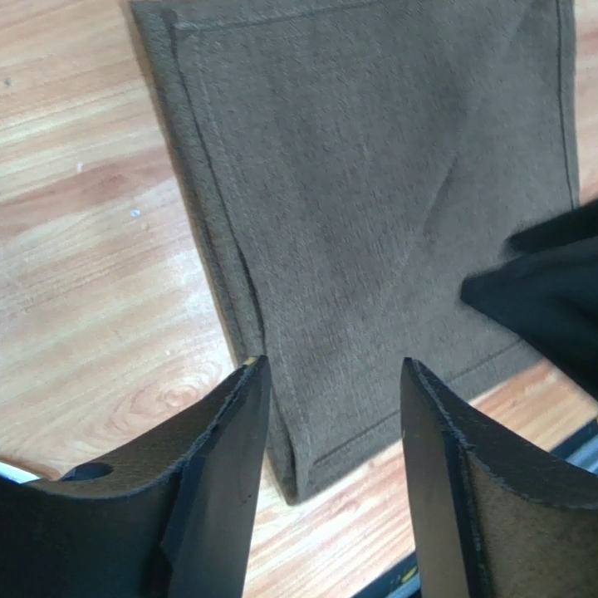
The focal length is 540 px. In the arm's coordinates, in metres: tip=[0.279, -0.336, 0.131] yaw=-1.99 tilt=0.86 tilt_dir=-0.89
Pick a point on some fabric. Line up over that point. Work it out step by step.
Fabric: at (368, 115)
Where the gripper would land: (217, 314)
Gap right in the picture ≈ 0.078 m
Gap up in the picture ≈ 0.098 m
Picture right, in the arm's axes = (cos(yaw), sin(yaw)) = (cos(-1.99), sin(-1.99)) = (-0.407, -0.913)
Picture up, in the arm's axes = (-sin(yaw), cos(yaw)) = (0.913, -0.407)
Move = gap right * picture right + gap up * picture up = 0.078 * (-0.407, -0.913) + 0.098 * (0.913, -0.407) = (0.058, -0.111) m
New position = tip + move = (0.279, -0.336) + (0.058, -0.111) = (0.337, -0.447) m
Distance to move = sqrt(0.058^2 + (-0.111)^2) = 0.125 m
Lined up already (within 0.02 m)? 0.125 >= 0.02, so no
